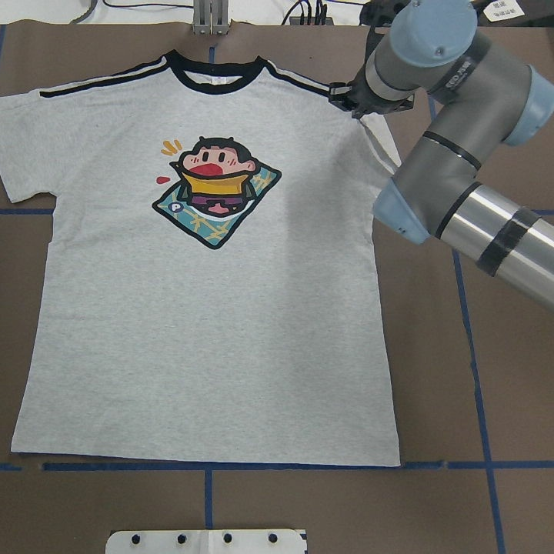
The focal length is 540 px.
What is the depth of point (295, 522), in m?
0.73
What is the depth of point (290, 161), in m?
0.93
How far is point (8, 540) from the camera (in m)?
0.72
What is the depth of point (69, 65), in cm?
100.4
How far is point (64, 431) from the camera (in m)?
0.77
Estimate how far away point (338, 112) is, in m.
0.95
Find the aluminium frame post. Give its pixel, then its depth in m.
(210, 17), 0.992 m
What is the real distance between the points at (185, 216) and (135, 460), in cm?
38.6
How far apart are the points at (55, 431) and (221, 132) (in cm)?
56.2
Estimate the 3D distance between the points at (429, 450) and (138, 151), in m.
0.66
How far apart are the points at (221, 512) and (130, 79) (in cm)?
74.6
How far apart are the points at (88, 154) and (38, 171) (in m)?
0.09
